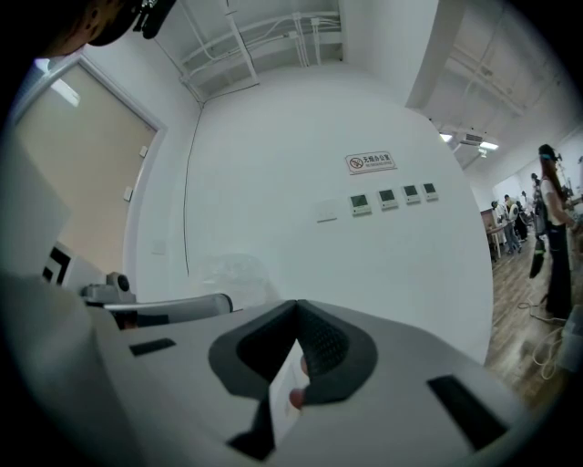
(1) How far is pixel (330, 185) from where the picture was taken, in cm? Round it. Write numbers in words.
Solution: fifty-nine centimetres
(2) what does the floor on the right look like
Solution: Wood-grain planks
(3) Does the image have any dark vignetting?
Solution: Yes, the corners of the frame are black from the wide fisheye view.
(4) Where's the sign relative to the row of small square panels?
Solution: The sign is on the wall just above the row of panels.
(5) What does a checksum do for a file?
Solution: It lets you check whether the file's data was changed or corrupted.
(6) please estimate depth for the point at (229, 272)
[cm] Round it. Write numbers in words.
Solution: thirty-five centimetres
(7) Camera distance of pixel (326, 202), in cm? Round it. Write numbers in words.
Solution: fifty-eight centimetres
